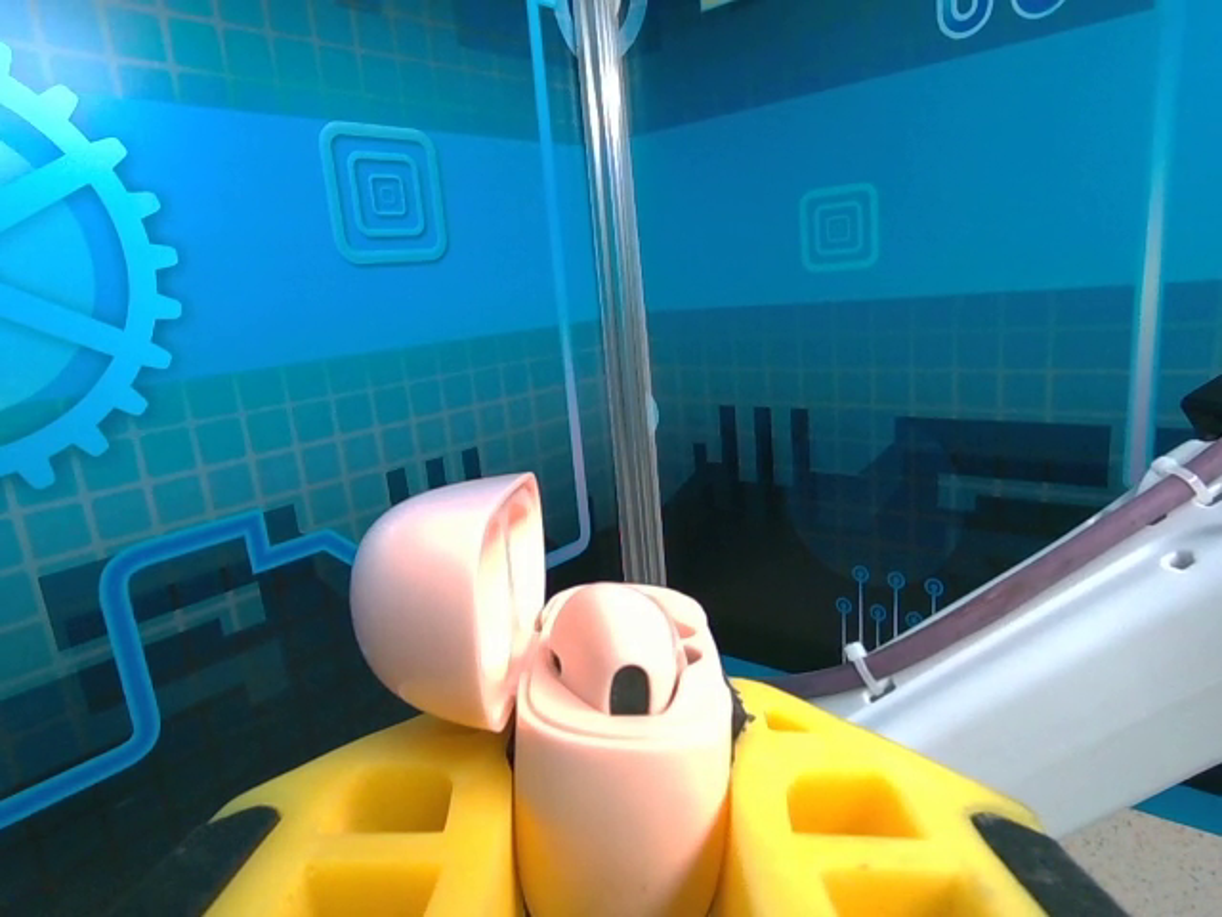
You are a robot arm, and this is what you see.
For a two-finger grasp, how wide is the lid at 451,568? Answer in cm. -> 2.1 cm.
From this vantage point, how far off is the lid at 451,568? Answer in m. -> 0.069 m.
